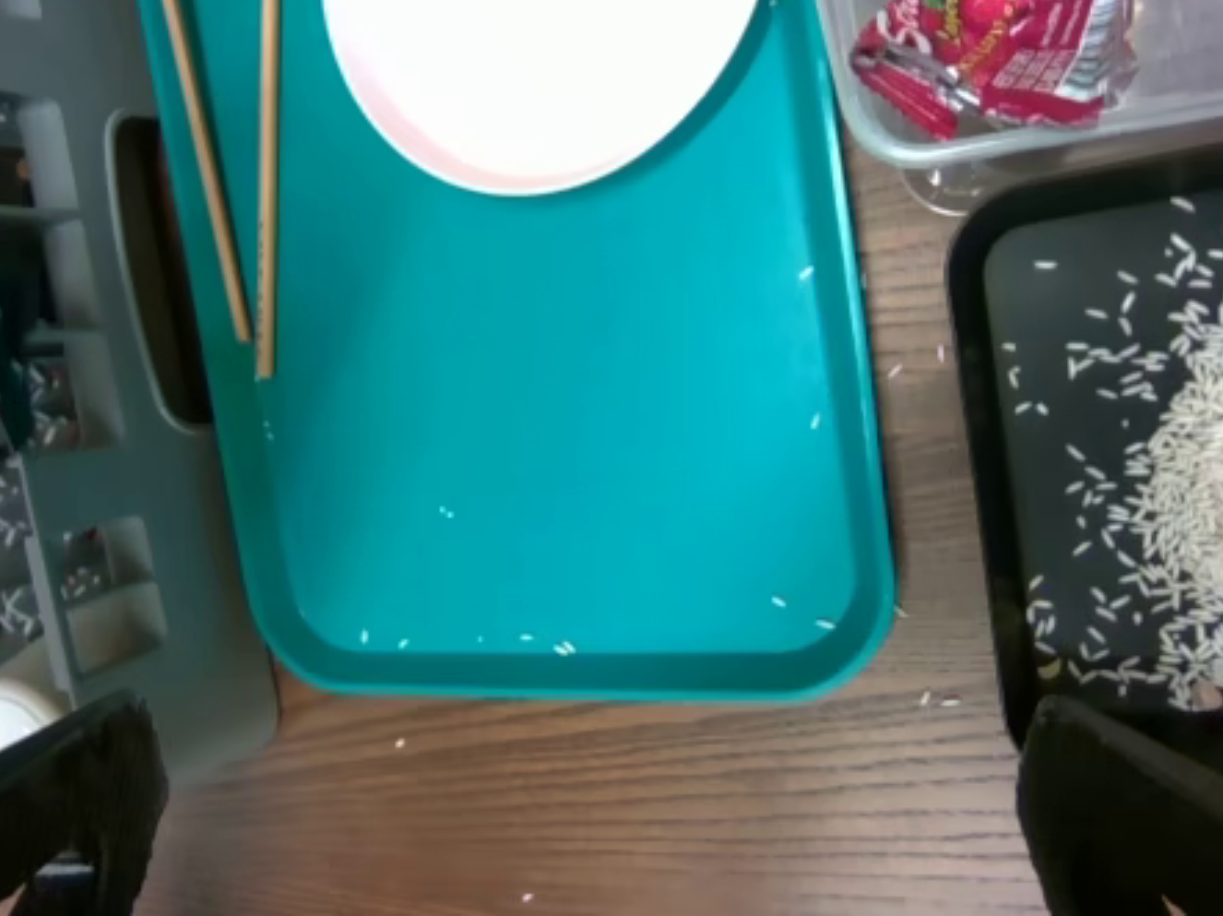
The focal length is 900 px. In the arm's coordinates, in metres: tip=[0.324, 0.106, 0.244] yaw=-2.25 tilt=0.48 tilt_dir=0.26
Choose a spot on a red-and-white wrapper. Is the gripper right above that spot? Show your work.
Red-and-white wrapper: at (997, 42)
Going straight down, the gripper lands at: (857, 423)
Offset right in the picture: about 0.036 m
Offset up in the picture: about 0.106 m
Picture right, in the arm's axes = (cos(yaw), sin(yaw)) = (cos(-2.25), sin(-2.25)) = (-0.628, -0.778)
Picture up, in the arm's axes = (-sin(yaw), cos(yaw)) = (0.778, -0.628)
Move = offset right * picture right + offset up * picture up = 0.036 * (-0.628, -0.778) + 0.106 * (0.778, -0.628) = (0.060, -0.095) m
Goal = tip + move = (0.324, 0.106) + (0.060, -0.095) = (0.384, 0.011) m
Distance to move = sqrt(0.060^2 + (-0.095)^2) = 0.112 m
Lined up (within 0.02 m)? 0.112 >= 0.02, so no
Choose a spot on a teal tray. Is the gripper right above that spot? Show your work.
Teal tray: at (549, 449)
Going straight down, the gripper lands at: (857, 423)
Offset right in the picture: about -0.124 m
Offset up in the picture: about -0.022 m
Picture right, in the arm's axes = (cos(yaw), sin(yaw)) = (cos(-2.25), sin(-2.25)) = (-0.628, -0.778)
Picture up, in the arm's axes = (-sin(yaw), cos(yaw)) = (0.778, -0.628)
Move = offset right * picture right + offset up * picture up = -0.124 * (-0.628, -0.778) + (-0.022) * (0.778, -0.628) = (0.061, 0.110) m
Goal = tip + move = (0.324, 0.106) + (0.061, 0.110) = (0.385, 0.216) m
Distance to move = sqrt(0.061^2 + 0.110^2) = 0.126 m
Lined up (within 0.02 m)? 0.126 >= 0.02, so no
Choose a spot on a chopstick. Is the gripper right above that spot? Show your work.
Chopstick: at (172, 17)
Going straight down, the gripper lands at: (857, 423)
Offset right in the picture: about -0.310 m
Offset up in the picture: about 0.166 m
Picture right, in the arm's axes = (cos(yaw), sin(yaw)) = (cos(-2.25), sin(-2.25)) = (-0.628, -0.778)
Picture up, in the arm's axes = (-sin(yaw), cos(yaw)) = (0.778, -0.628)
Move = offset right * picture right + offset up * picture up = -0.310 * (-0.628, -0.778) + 0.166 * (0.778, -0.628) = (0.324, 0.137) m
Goal = tip + move = (0.324, 0.106) + (0.324, 0.137) = (0.648, 0.243) m
Distance to move = sqrt(0.324^2 + 0.137^2) = 0.352 m
Lined up (within 0.02 m)? 0.352 >= 0.02, so no
